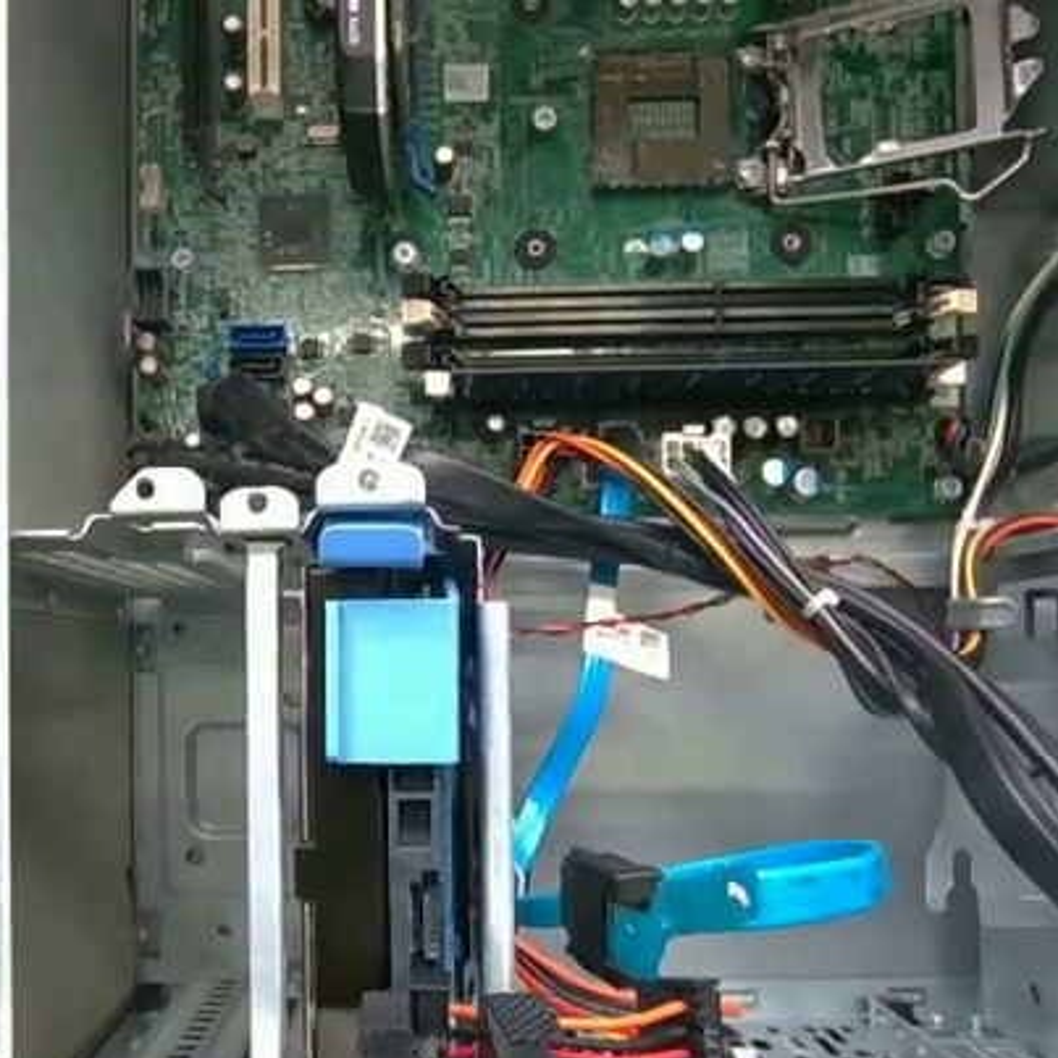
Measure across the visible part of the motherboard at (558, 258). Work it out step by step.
Actual size: about 24.1 cm
Endpoints: (137, 258), (959, 258)
Size in pixels = 959 - 137 = 822 px
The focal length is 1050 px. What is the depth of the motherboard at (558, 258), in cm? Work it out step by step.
Depth = focal length * actual size / size in pixels = 1050 * 24.1 / 822 = 30.8 cm
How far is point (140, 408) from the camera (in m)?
0.307
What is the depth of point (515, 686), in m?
0.320
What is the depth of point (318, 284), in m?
0.308
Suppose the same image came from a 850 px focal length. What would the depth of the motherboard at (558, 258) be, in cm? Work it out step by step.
Depth = focal length * actual size / size in pixels = 850 * 24.1 / 822 = 24.9 cm
